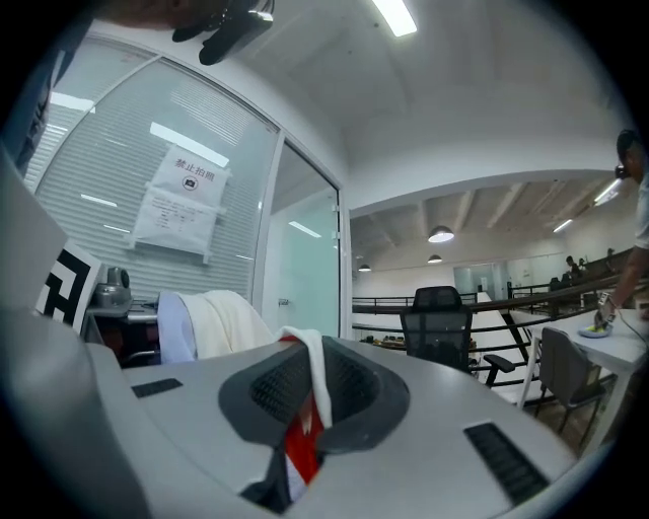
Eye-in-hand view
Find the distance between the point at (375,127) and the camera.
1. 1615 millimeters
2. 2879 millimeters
1. 1615 millimeters
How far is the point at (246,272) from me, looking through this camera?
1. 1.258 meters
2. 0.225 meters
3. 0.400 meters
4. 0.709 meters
4. 0.709 meters
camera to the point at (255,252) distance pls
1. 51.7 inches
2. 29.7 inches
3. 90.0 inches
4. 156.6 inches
2. 29.7 inches
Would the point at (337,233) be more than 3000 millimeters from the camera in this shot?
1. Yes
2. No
2. No
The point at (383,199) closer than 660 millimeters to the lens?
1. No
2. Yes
1. No
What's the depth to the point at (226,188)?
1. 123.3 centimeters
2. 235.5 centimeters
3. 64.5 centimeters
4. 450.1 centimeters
3. 64.5 centimeters
